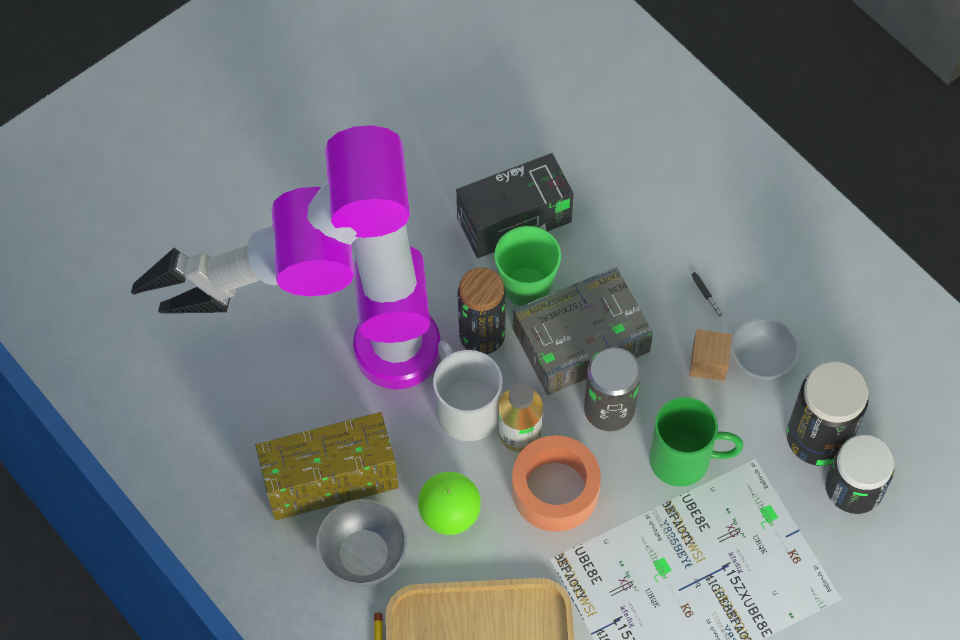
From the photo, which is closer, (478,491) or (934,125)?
(478,491)

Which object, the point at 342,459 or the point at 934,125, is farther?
the point at 934,125

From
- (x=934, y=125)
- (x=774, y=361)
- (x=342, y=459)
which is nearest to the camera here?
(x=342, y=459)

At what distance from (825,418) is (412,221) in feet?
2.094

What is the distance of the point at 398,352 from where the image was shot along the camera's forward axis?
247.6 centimetres

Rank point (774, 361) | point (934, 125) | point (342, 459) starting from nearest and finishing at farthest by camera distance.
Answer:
point (342, 459) → point (774, 361) → point (934, 125)

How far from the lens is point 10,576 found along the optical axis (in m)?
3.123

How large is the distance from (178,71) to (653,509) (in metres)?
0.925

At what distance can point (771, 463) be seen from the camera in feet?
8.116

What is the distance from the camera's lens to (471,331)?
248.2 cm

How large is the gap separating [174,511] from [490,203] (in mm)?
572

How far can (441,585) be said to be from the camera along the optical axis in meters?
2.385

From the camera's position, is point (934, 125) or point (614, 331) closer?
point (614, 331)

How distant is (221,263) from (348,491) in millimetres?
361

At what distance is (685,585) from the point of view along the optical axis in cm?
240.3

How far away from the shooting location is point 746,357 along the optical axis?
8.319 ft

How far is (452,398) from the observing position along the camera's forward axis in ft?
8.244

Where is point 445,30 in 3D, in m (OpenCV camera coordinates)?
(-0.049, -0.414, 2.772)

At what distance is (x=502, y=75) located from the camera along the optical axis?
2.737 meters

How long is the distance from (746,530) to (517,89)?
0.715 meters

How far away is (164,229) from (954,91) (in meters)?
1.592

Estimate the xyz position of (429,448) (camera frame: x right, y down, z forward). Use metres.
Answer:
(-0.065, 0.165, 2.487)

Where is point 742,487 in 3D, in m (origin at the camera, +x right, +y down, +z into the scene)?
(0.333, 0.213, 2.459)
